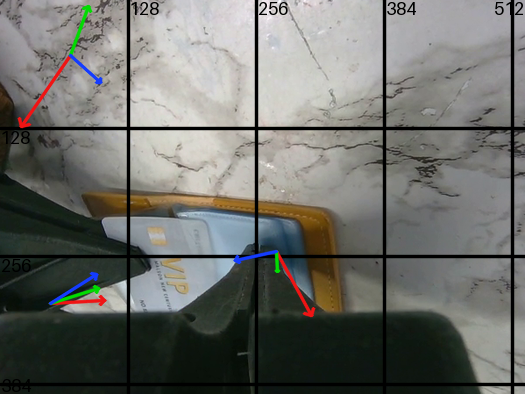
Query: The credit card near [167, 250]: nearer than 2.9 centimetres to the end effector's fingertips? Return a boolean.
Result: false
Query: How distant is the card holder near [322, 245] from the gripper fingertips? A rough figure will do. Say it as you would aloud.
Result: three centimetres
